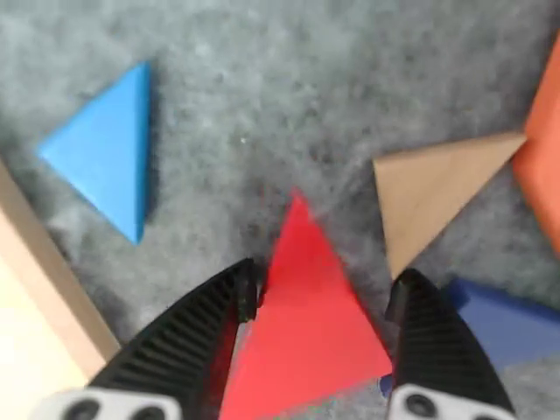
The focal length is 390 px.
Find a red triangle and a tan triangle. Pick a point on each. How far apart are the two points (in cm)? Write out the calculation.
Red triangle: at (306, 336), depth ≈ 12.4 cm
Tan triangle: at (428, 189), depth ≈ 9.7 cm
Offset in the image plane ≈ 5.3 cm
Depth offset = 12.4 − 9.7 = 2.7 cm
Straight-line distance = √(offset in the image plane² + depth offset²) = √(5.3² + 2.7²) = 5.9 cm
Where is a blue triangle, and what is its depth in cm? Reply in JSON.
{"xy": [106, 153], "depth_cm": 9.6}
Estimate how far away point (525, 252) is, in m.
0.114
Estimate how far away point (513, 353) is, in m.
0.119
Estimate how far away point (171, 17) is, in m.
0.090
